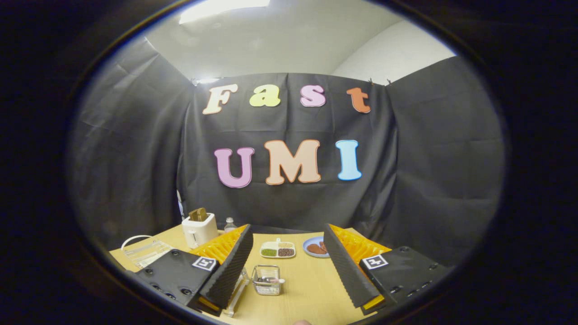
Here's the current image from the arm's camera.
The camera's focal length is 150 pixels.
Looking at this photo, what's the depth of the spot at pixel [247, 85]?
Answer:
107.3 cm
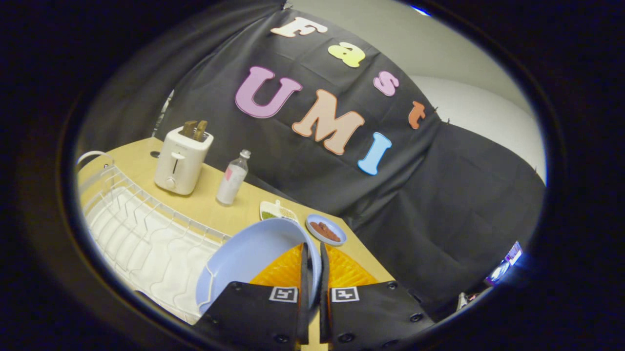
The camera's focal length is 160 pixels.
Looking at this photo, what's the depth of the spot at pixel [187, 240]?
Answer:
24.6 cm
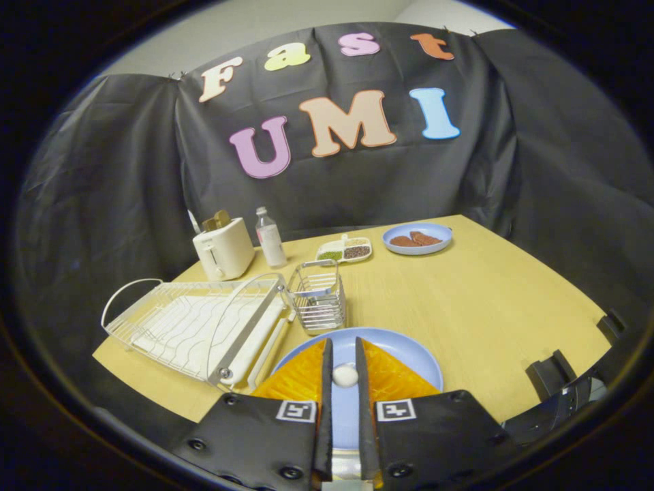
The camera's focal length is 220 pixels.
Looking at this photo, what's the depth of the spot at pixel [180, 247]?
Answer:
99.9 cm
